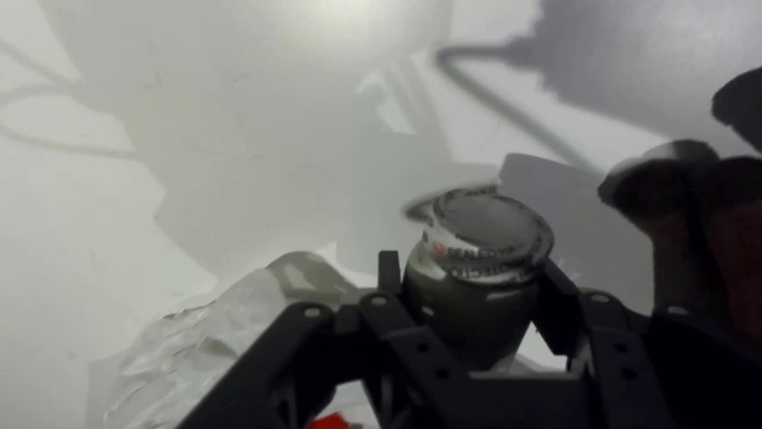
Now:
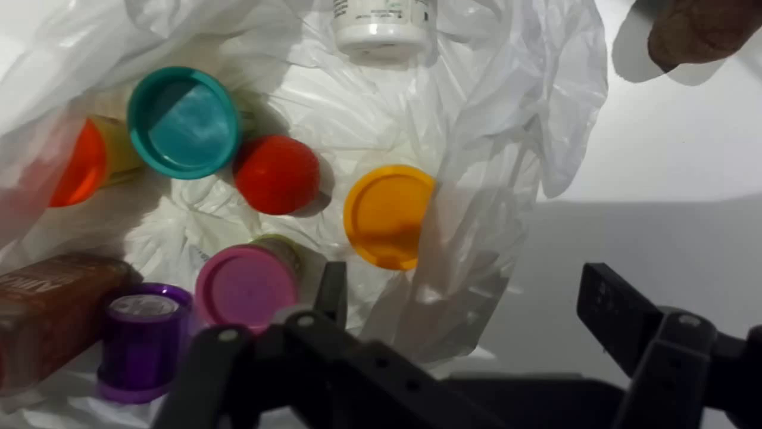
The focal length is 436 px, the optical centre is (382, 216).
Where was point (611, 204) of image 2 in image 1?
out of view
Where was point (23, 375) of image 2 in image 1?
out of view
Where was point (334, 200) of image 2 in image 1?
out of view
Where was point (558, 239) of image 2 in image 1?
out of view
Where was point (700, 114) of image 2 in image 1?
out of view
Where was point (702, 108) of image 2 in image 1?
out of view
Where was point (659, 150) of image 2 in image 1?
out of view
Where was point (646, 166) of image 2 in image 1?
out of view
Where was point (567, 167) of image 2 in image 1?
out of view
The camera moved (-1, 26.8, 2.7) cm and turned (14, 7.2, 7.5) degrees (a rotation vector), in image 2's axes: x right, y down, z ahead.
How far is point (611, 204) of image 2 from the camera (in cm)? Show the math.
Match in image 1: out of view, so can't triangulate
Estimated depth ≈ 25.7 cm
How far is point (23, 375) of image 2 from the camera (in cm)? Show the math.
Match in image 1: out of view, so can't triangulate
Estimated depth ≈ 19.6 cm
